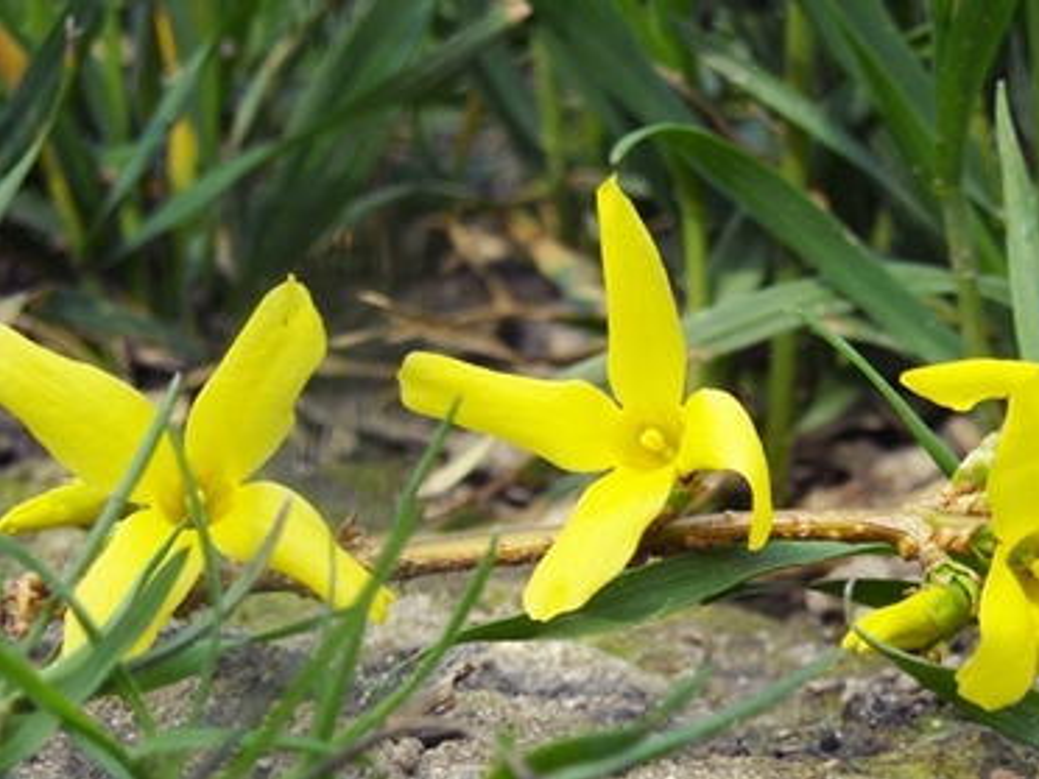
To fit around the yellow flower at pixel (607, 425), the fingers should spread 3 centimeters.
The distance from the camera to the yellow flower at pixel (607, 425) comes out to 21 centimeters.
